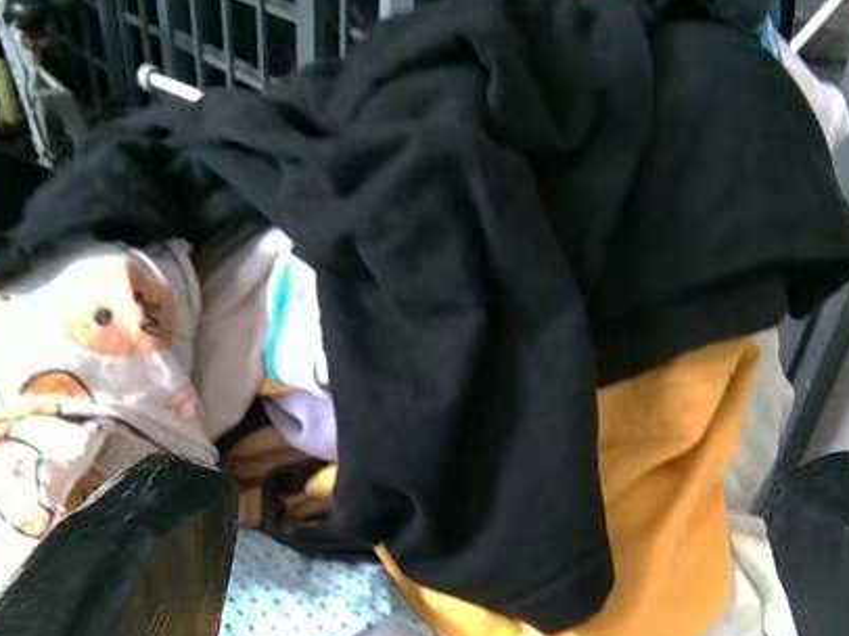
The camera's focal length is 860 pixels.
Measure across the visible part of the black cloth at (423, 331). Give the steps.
True span ≈ 22.5 cm
Opposite edges: (322, 64), (536, 625)
Span in pixels = √((536 - 322)² + (625 - 64)²) = 600 px
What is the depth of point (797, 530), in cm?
9.7
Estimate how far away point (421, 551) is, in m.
0.303
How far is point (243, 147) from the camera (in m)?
0.344
